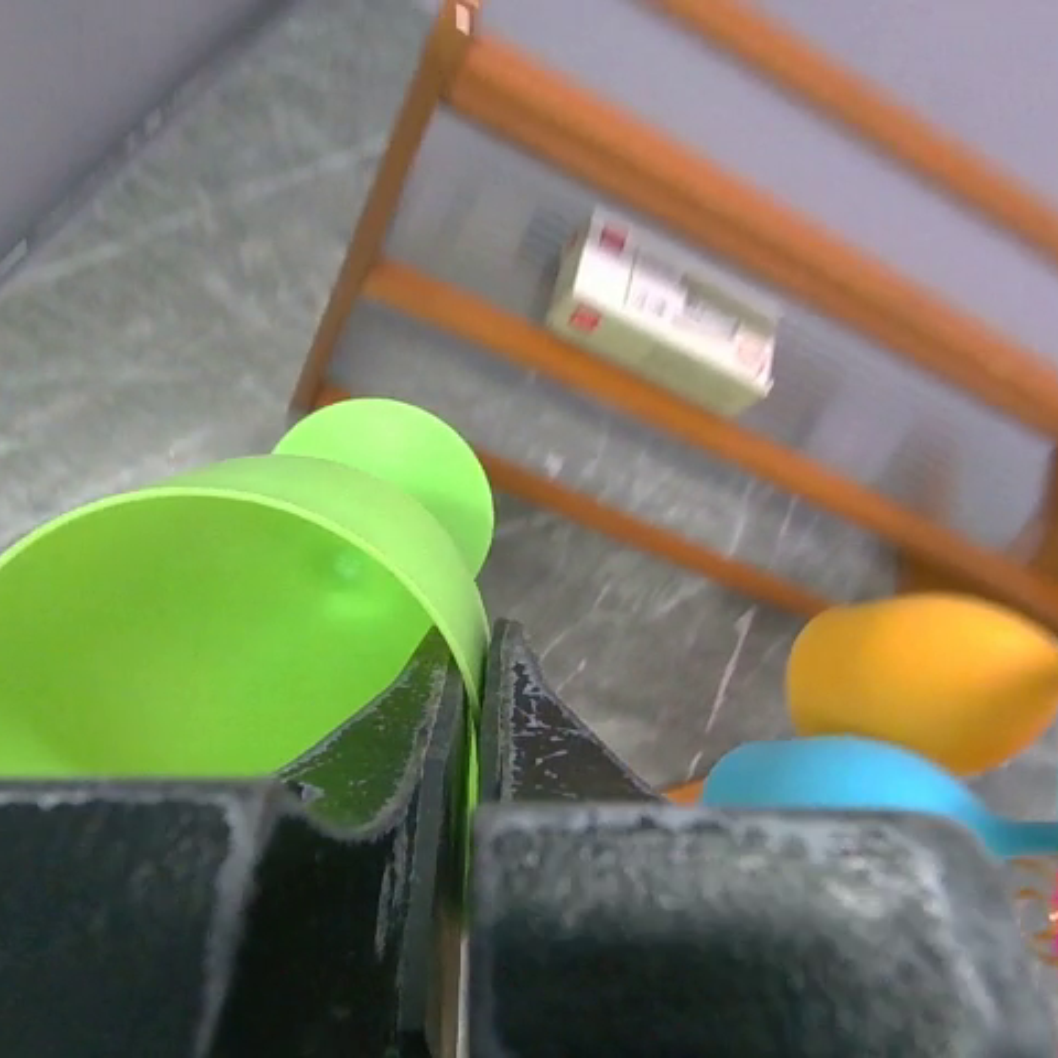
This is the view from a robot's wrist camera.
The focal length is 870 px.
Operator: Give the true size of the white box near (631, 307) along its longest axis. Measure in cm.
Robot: 11.6 cm.
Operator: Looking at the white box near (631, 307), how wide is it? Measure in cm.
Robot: 5.8 cm.
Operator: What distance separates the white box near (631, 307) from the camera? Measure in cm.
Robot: 40.5 cm.
